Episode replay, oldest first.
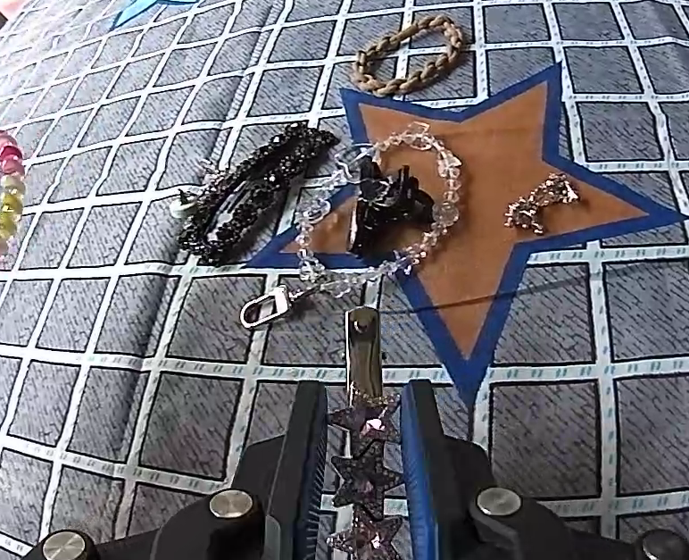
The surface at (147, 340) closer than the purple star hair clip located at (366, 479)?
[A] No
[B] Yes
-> A
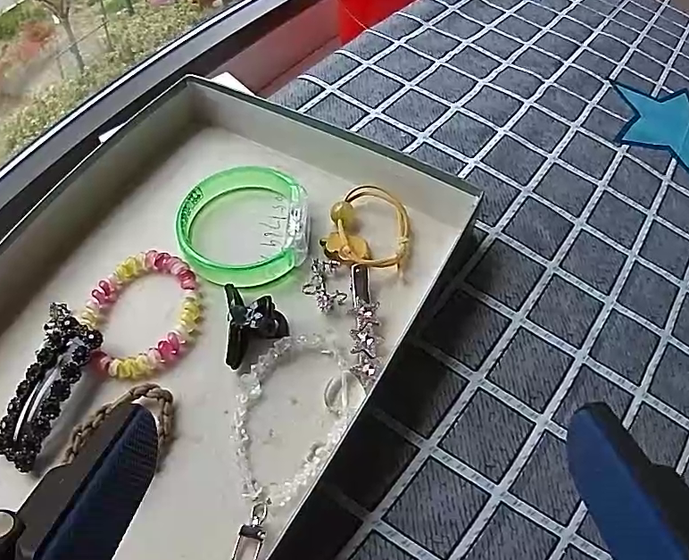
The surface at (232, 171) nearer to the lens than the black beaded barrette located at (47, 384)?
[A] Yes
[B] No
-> B
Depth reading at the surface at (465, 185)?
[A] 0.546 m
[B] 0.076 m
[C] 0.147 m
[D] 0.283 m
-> D
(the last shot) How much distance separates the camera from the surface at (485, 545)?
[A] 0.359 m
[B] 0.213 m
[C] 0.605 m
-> B
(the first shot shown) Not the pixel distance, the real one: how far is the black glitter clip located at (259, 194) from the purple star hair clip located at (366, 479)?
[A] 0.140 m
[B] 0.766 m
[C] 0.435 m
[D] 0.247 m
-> A
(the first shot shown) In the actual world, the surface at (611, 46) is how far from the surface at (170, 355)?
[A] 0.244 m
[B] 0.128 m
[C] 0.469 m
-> A
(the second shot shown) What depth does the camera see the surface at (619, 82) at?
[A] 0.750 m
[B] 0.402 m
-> B
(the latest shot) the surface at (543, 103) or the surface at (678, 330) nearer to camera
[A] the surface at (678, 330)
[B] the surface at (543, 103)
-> A
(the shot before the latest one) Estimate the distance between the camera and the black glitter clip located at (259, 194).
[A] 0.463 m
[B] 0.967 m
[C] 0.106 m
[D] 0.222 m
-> D
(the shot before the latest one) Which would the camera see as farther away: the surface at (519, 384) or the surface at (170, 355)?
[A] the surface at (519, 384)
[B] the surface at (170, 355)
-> B
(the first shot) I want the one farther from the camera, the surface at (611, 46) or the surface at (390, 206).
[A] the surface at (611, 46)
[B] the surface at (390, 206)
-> A
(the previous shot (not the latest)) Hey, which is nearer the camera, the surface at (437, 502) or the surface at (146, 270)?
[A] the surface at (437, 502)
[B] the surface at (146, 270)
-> A
